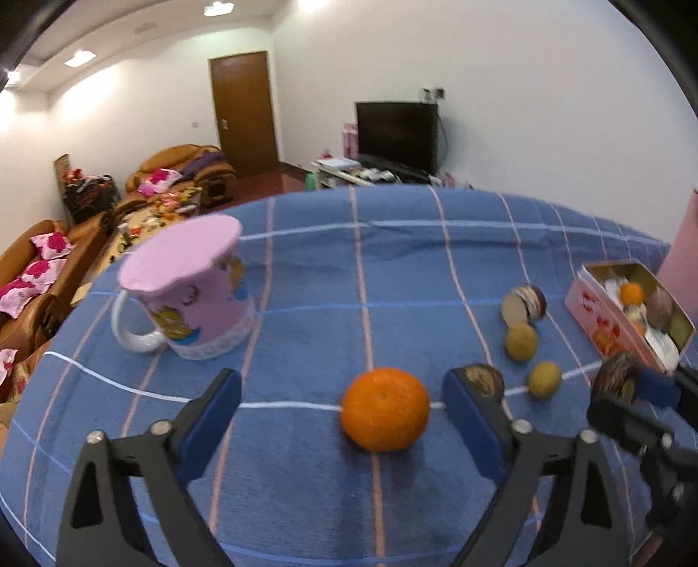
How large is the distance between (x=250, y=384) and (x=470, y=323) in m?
0.175

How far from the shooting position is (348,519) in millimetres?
100

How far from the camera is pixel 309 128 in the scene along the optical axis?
2719 mm

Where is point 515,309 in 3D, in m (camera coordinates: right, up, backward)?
(0.143, -0.009, -0.186)

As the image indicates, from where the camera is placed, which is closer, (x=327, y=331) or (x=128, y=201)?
(x=327, y=331)

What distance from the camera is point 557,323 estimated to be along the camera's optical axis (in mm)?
191

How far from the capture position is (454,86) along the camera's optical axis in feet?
3.453

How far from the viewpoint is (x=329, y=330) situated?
0.203 meters

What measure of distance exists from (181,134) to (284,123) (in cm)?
154.5

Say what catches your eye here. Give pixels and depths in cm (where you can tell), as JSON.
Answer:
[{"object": "cut dark fruit", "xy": [523, 303], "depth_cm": 17.6}, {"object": "orange", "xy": [384, 408], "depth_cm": 12.1}, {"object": "pink cup", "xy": [196, 296], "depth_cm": 15.2}, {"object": "box", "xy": [589, 312]}]

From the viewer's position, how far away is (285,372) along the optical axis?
0.175 m

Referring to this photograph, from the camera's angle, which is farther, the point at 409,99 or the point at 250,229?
the point at 409,99

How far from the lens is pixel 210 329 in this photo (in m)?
0.173

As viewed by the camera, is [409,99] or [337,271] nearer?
[337,271]

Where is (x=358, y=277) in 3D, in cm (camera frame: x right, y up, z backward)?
(1.6, 1.9, -24.4)

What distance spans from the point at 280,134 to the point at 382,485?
4.483 m

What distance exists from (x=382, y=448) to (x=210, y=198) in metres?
3.167

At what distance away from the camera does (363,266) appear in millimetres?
251
